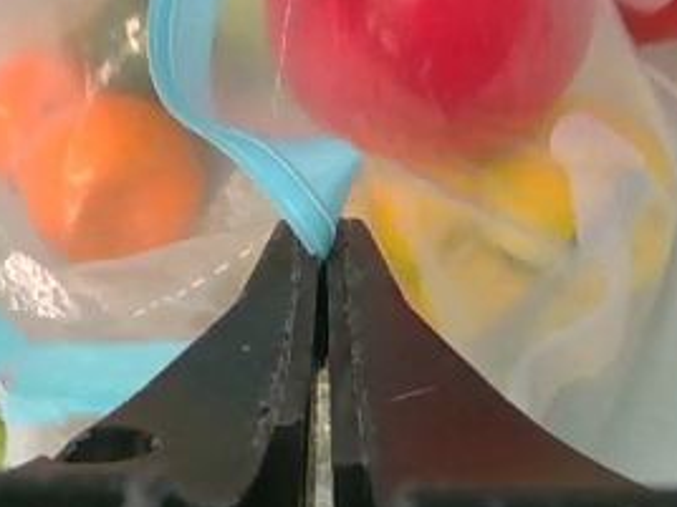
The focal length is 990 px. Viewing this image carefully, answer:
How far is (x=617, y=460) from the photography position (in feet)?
1.113

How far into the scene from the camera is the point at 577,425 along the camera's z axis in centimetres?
34.2

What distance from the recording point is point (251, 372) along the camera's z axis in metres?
0.110

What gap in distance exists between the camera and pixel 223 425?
0.095 m

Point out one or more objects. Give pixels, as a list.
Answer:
- red fruit (428, 1)

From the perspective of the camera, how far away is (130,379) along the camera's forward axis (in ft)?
0.547

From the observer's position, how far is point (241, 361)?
114 mm

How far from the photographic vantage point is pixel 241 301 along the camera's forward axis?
5.22 inches
